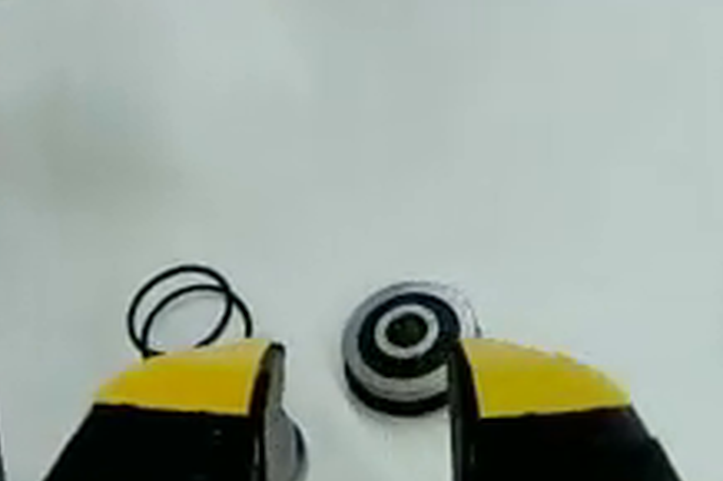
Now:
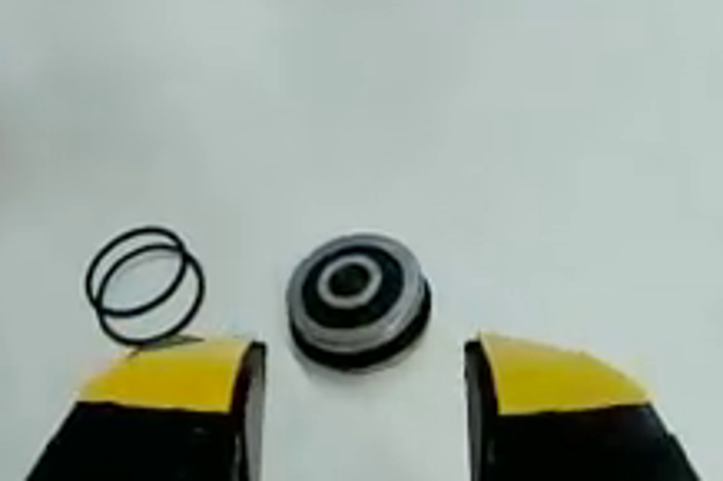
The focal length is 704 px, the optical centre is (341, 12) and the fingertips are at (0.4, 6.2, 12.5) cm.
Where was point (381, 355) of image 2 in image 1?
[436, 401]
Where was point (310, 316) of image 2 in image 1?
[366, 364]
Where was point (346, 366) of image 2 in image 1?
[402, 413]
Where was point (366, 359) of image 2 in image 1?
[422, 408]
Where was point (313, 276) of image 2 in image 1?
[369, 325]
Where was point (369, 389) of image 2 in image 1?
[424, 435]
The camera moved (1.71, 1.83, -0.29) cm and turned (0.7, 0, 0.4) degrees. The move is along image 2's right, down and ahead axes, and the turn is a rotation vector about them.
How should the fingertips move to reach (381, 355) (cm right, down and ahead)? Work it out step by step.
Match in image 1: (436, 401)
Lens distortion: too large to triangulate
Depth ≈ 18.4 cm
Right of the camera ≈ 1.2 cm
Down from the camera ≈ 9.8 cm
Offset = (right, down, depth) - fingertips = (1.2, 9.8, 18.4) - (0.4, 6.2, 12.5) = (0.8, 3.6, 5.9) cm
Between the fingers? no
